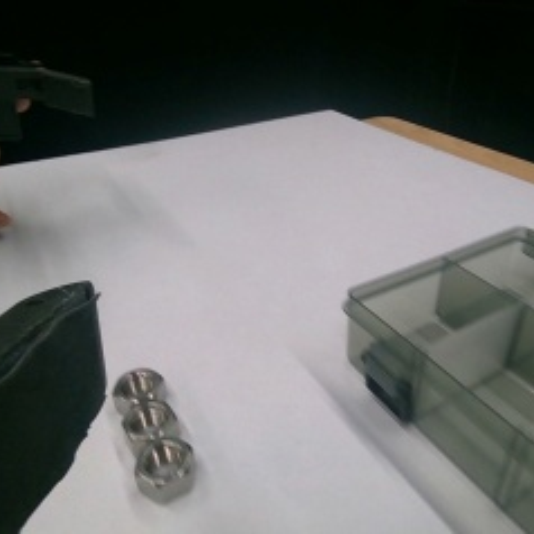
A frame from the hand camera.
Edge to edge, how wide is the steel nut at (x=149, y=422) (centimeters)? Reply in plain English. Around 2.0 cm across.
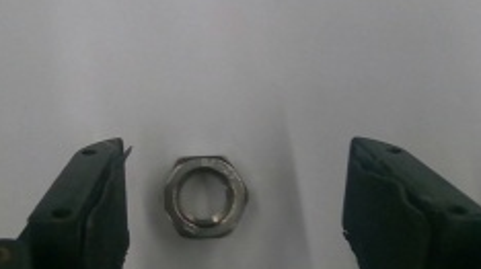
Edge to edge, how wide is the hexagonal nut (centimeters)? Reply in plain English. Around 2.1 cm across.
